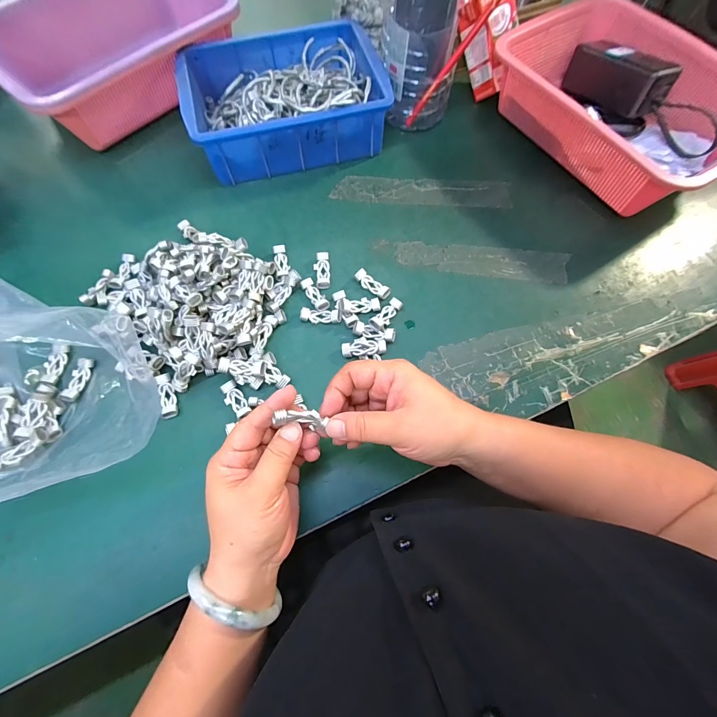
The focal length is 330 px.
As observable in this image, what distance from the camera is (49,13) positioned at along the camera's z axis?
0.454 meters

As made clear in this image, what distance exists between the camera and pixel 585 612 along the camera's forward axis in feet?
0.522

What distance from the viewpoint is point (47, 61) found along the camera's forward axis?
0.472m

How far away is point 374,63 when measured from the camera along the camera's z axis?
0.417 meters

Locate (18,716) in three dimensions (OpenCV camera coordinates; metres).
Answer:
(-0.777, 0.818, 0.762)

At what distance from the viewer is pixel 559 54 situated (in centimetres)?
47.2

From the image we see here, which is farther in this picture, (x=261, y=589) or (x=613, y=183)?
(x=613, y=183)

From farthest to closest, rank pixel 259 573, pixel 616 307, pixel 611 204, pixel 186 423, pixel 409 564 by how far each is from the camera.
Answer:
pixel 611 204, pixel 616 307, pixel 186 423, pixel 259 573, pixel 409 564

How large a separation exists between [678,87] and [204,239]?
63.9 centimetres

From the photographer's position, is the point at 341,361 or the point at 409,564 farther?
the point at 341,361

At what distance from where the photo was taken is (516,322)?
0.370 meters

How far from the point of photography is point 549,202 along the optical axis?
0.430 meters

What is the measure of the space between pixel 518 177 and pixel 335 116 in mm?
245

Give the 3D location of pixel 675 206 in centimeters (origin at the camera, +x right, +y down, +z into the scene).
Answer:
(40.4, -19.4, 42.6)

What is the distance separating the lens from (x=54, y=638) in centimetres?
26.2

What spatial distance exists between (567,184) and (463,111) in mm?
184

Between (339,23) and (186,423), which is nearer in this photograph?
(186,423)

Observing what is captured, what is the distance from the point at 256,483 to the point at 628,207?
19.74 inches

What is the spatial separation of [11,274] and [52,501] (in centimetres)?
27.3

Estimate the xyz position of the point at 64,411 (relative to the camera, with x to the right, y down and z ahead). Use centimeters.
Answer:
(-28.8, 5.2, 32.6)

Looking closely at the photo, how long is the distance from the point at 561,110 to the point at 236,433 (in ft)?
1.643

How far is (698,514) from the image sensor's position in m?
0.232

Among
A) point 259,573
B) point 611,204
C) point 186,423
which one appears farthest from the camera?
point 611,204
